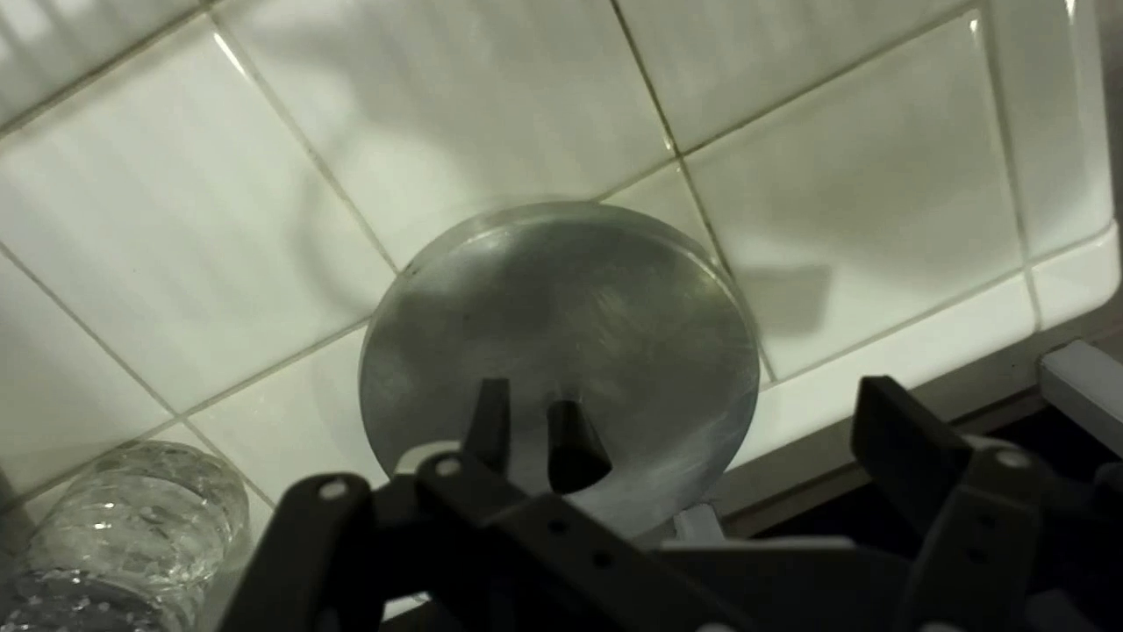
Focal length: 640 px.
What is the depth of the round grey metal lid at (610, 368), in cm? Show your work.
Real span ~ 14.4 cm
Endpoints: (379, 306), (753, 406)
Apparent span = sqrt((753 - 379)**2 + (406 - 306)**2) = 387 px
Depth = focal length * real span / apparent span = 640 * 14.4 / 387 = 23.8 cm
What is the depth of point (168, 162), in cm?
21.5
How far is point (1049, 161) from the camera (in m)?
0.238
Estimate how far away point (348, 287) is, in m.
0.241
